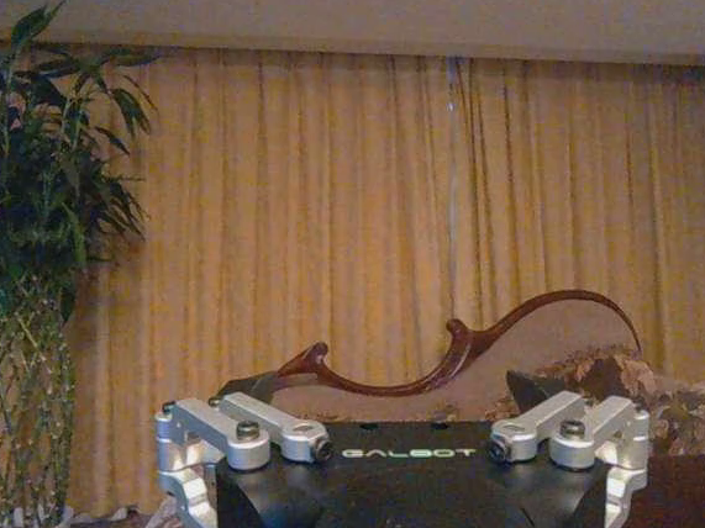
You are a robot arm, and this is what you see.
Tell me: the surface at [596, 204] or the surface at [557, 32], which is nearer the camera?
the surface at [557, 32]
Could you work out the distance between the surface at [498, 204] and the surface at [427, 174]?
around 0.41 m
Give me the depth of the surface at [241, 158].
around 2.46 m
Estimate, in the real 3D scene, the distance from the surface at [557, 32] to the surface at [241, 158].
around 1.63 m
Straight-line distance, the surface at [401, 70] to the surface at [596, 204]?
around 1.29 m
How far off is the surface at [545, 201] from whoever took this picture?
around 2.60 m
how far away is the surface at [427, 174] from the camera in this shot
around 2.52 m
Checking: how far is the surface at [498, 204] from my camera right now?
around 2.56 m
